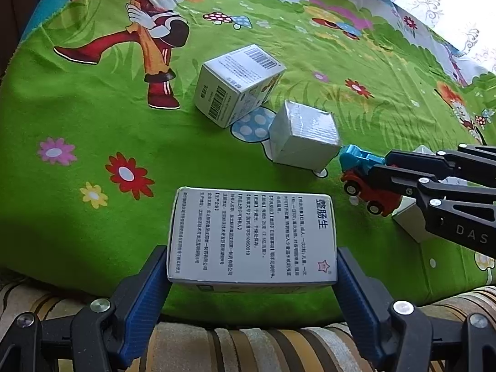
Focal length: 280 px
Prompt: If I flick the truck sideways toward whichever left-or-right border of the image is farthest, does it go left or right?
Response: left

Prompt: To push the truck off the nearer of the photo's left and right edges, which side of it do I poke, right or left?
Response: left

